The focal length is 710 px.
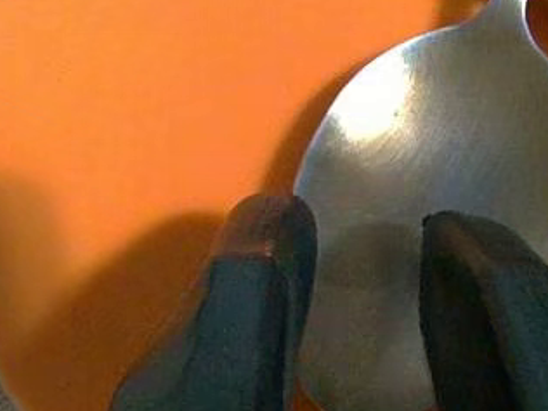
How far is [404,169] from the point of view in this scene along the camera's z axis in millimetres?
117

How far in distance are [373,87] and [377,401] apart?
53 millimetres

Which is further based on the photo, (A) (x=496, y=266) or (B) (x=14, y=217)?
(B) (x=14, y=217)

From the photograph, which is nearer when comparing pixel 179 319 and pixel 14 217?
pixel 179 319

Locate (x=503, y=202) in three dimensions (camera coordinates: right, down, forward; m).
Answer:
(0.037, 0.000, 0.113)

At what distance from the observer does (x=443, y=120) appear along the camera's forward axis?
118 mm

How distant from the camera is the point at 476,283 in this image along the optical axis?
0.249ft

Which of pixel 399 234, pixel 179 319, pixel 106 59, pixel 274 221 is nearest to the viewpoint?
pixel 179 319

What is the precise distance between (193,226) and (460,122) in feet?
0.158

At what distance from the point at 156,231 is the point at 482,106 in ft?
0.193

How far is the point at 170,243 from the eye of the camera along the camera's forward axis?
0.117 m

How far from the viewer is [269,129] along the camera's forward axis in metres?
0.124

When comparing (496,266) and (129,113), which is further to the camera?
(129,113)

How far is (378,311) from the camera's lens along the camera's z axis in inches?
4.30

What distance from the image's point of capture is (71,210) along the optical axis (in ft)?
0.402

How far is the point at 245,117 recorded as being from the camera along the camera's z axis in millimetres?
126

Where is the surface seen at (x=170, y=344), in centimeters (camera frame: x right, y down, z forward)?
(-1.0, 1.3, 6.9)

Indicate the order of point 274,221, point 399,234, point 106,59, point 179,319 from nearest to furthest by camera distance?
point 179,319
point 274,221
point 399,234
point 106,59

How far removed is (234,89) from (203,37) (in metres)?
0.014

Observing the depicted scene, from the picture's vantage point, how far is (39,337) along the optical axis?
0.376 ft

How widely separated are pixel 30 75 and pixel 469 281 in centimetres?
9.5

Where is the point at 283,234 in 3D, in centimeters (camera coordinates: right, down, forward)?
(0.1, 0.4, 8.7)

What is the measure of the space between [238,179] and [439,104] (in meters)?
0.037
